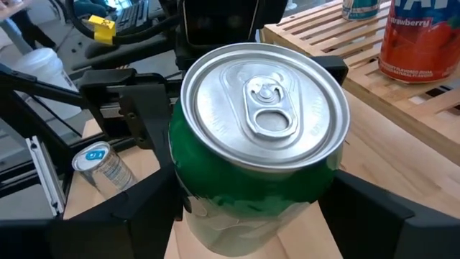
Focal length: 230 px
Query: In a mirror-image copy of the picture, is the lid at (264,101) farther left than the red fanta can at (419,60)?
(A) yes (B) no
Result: (B) no
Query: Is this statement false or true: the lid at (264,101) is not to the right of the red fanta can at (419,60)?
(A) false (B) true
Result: (B) true
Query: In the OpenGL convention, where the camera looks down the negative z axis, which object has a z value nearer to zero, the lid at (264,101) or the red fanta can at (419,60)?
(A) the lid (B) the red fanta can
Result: (A) the lid
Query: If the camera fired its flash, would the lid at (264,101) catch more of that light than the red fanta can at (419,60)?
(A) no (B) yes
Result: (B) yes
